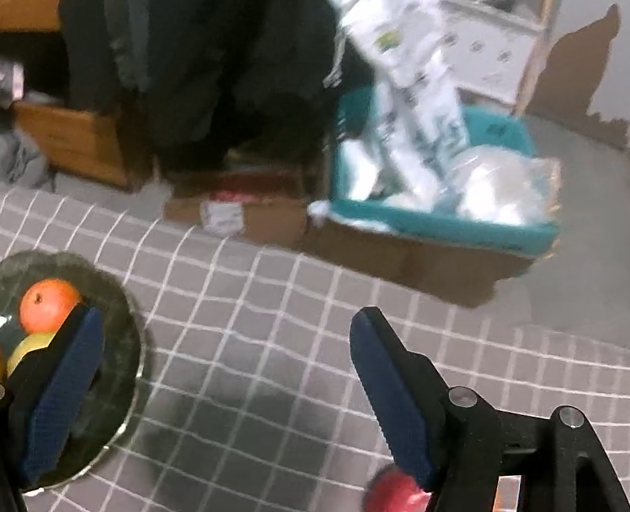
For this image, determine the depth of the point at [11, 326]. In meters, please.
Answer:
0.325
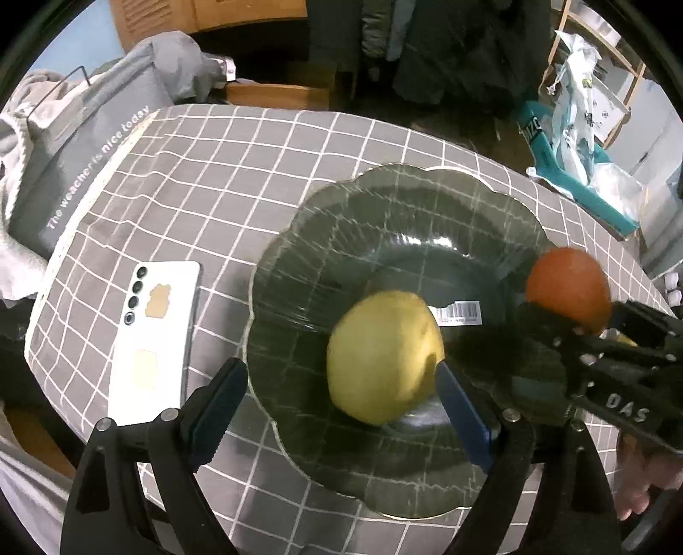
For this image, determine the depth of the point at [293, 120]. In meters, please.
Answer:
0.242
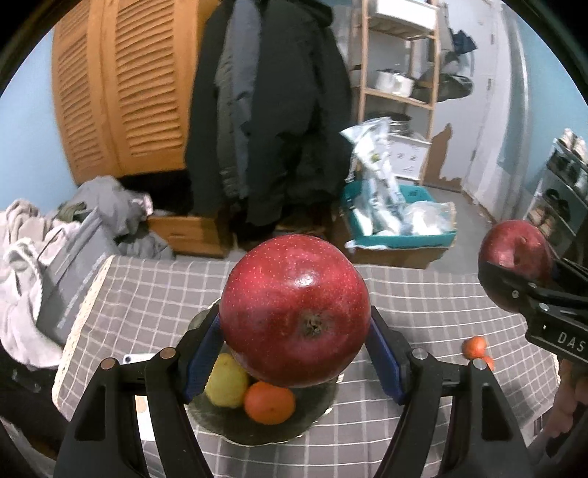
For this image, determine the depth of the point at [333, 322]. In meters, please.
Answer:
0.077
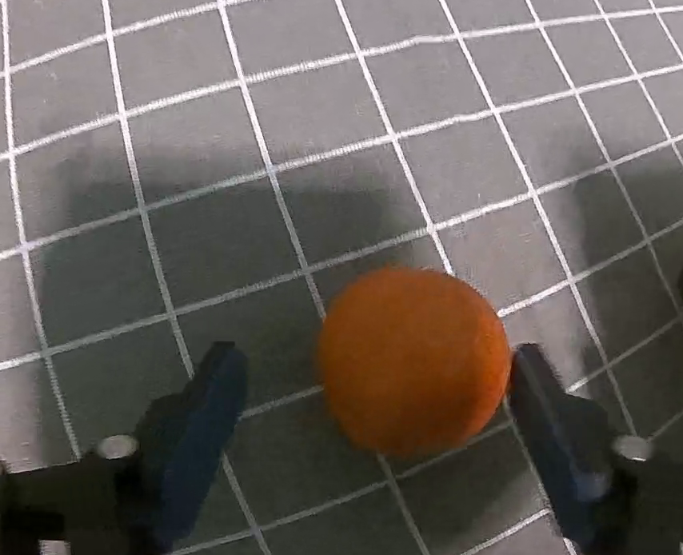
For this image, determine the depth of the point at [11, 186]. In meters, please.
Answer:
0.129
